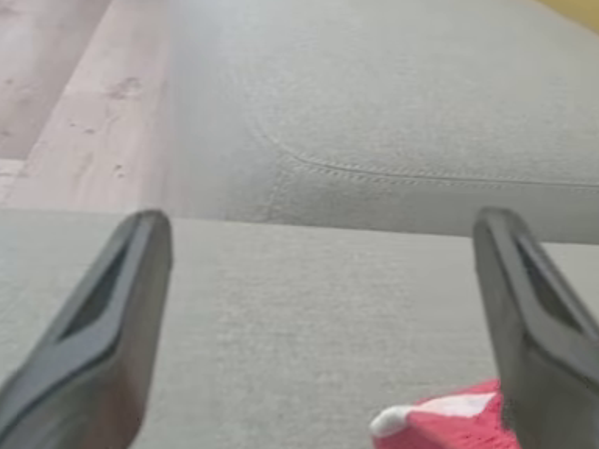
Camera distance of the point at 560,69 (cm)? A rough figure will do. 76 cm
depth from camera for the point at 92,41
Measure in cm. A rough figure will do. 177 cm
Distance, the point at 284,47 to the point at 92,41 (cm)? A rough figure will do. 117 cm
Distance of the point at 120,97 from the lens (cm)? A rough figure will do. 150 cm
What distance is the point at 192,250 from the camera at (cm)? A rough figure will do. 35 cm
From the viewpoint of this shot, is the point at 284,2 under 50 cm away? No
Tell me the distance from the camera to the point at 284,47. Measure in cm. A rough figure will do. 73 cm
